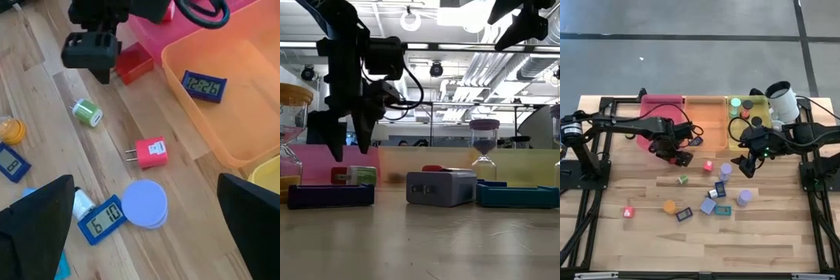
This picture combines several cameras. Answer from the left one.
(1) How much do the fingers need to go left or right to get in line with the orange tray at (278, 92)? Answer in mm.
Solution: 206 millimetres to the right
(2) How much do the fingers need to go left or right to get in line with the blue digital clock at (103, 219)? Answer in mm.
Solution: 40 millimetres to the left
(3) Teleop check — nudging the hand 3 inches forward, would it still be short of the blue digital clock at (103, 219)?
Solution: Yes
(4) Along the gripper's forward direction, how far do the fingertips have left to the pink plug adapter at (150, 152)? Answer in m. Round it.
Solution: ~0.20 metres
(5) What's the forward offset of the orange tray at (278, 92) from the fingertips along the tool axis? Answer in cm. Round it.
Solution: ~26 centimetres
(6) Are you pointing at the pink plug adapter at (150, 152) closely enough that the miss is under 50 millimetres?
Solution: No
